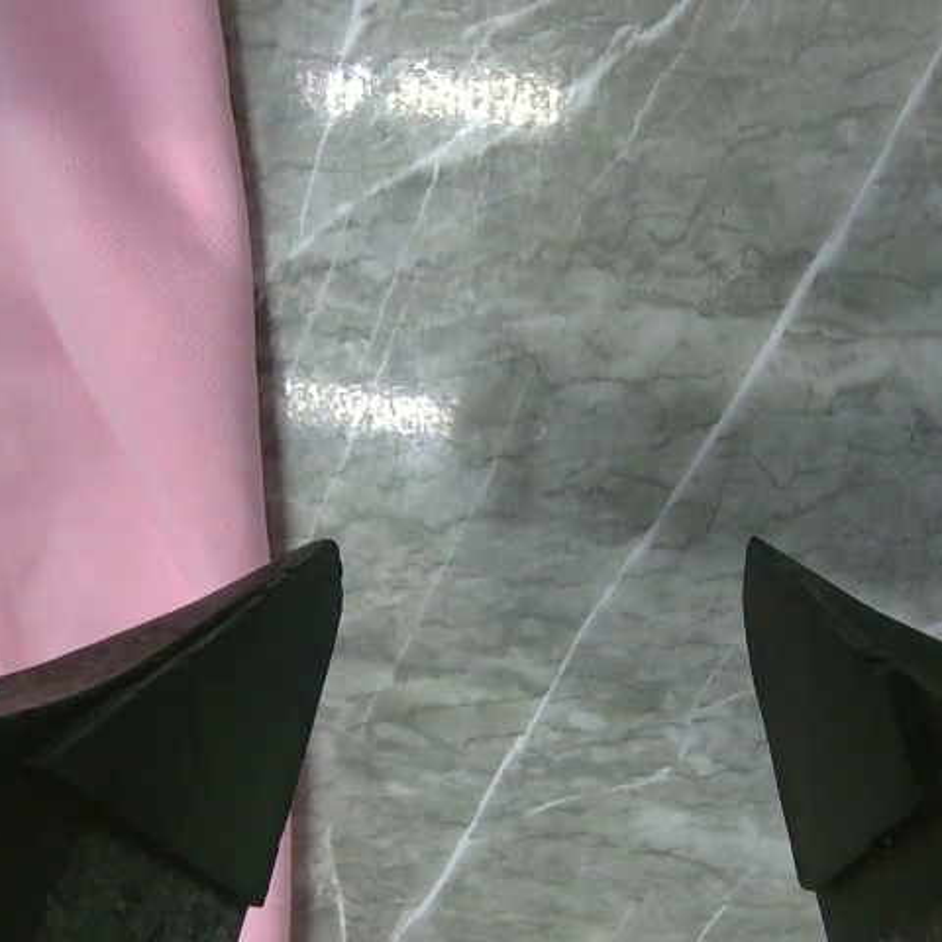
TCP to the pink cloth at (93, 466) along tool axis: 4.6 centimeters
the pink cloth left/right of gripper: left
